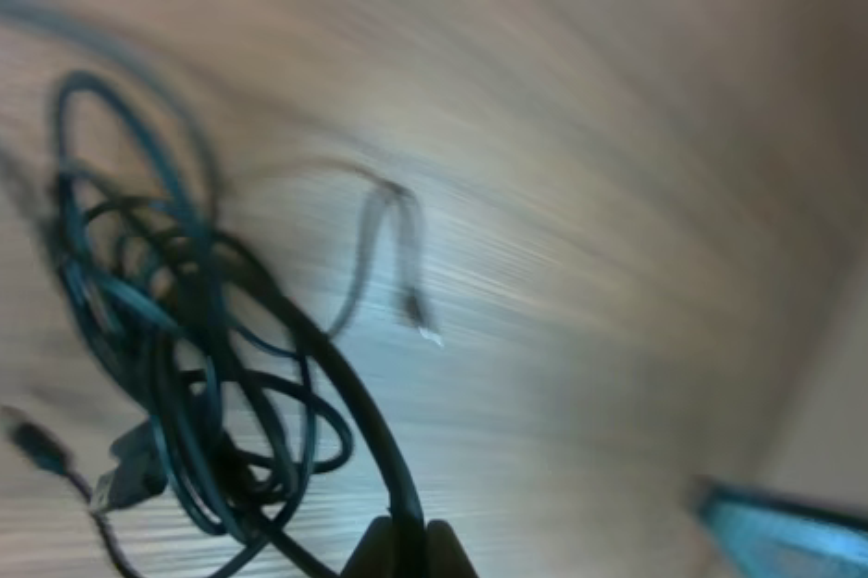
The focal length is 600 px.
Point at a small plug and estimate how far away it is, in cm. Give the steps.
Pixel: (34, 441)
Endpoints: (0, 407), (67, 473)
Size in pixels = sqrt((67 - 0)^2 + (473 - 407)^2) = 94 px
Real size: about 3.8 cm
Distance from the camera = focal length * real size / size in pixels = 600 * 3.8 / 94 = 24.3 cm
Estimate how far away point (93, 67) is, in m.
0.20
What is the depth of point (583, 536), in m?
0.54
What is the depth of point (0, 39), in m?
0.18
